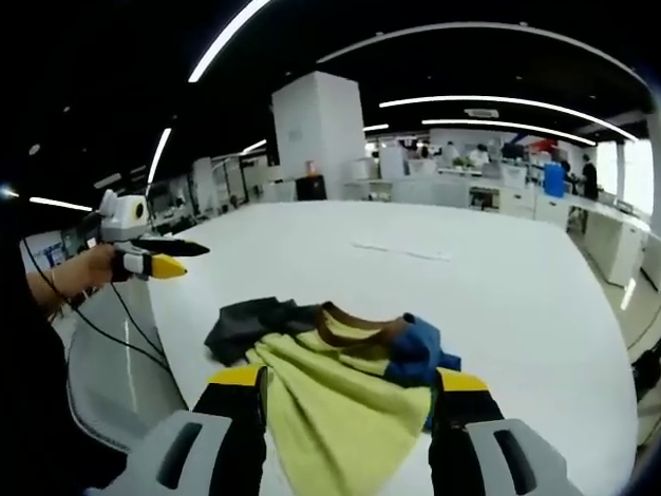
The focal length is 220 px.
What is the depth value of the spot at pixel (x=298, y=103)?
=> 2917 millimeters
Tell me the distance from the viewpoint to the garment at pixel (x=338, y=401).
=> 210 millimeters
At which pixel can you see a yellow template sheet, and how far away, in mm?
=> not visible
